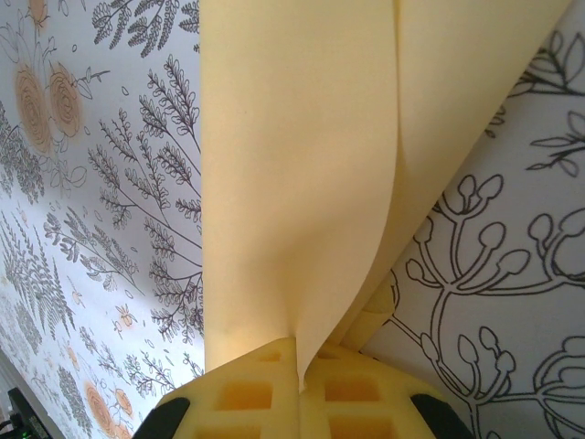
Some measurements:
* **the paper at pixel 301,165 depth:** 0.072 m
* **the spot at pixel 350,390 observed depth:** 0.072 m
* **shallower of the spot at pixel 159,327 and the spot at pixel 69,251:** the spot at pixel 159,327
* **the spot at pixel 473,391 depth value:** 0.067 m
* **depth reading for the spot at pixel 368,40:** 0.057 m
